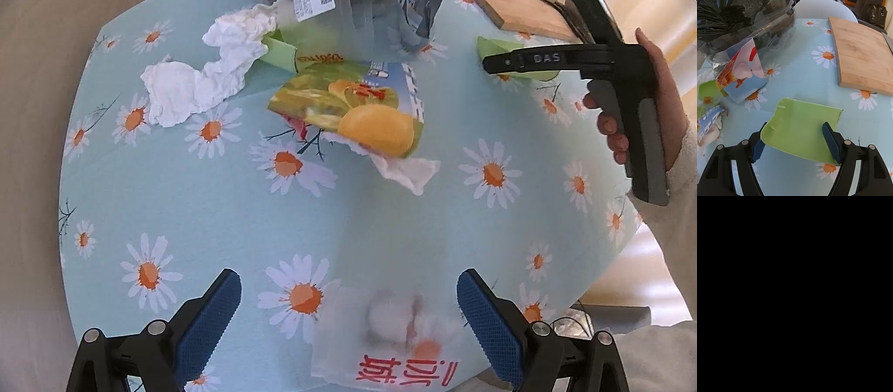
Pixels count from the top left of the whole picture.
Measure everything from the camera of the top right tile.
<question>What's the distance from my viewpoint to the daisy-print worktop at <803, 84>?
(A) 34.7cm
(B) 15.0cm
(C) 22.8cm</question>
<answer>B</answer>
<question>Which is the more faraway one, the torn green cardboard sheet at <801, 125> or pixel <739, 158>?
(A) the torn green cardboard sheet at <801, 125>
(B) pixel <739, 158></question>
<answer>A</answer>
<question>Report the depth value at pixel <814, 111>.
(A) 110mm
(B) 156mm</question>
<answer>A</answer>
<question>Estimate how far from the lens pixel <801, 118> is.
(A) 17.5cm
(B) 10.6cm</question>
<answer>B</answer>
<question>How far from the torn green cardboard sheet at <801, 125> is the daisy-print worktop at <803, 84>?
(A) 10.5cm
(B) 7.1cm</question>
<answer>B</answer>
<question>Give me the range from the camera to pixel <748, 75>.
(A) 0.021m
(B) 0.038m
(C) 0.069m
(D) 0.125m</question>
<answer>D</answer>
